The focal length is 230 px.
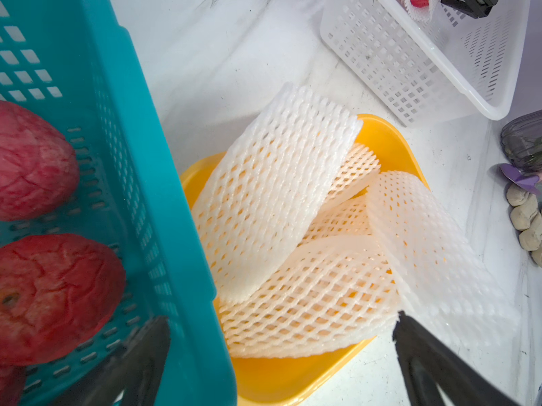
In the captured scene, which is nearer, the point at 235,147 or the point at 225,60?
the point at 235,147

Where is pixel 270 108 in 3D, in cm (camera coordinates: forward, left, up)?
(14.7, 0.0, 5.7)

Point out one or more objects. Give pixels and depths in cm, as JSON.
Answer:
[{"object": "yellow tray", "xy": [317, 376], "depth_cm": 15.2}, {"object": "teal basket", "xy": [149, 175], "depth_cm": 11.2}]

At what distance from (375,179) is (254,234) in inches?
5.75

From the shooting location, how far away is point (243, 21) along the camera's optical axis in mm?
281

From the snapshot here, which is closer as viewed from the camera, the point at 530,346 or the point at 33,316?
the point at 33,316

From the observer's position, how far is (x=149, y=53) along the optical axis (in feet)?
0.773

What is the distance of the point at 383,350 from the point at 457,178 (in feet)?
0.919

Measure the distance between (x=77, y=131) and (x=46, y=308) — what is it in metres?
0.139

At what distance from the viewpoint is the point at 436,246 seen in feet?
0.459

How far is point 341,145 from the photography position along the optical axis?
13.7cm

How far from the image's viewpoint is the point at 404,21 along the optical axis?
21.1 cm

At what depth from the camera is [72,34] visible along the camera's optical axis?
151 millimetres

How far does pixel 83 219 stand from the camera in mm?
188

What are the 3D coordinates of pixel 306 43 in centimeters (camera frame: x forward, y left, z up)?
(30.6, -4.8, 20.4)

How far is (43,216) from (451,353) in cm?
25.6

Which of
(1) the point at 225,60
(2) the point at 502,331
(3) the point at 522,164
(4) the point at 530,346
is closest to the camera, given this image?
(2) the point at 502,331

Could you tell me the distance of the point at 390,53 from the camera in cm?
25.5
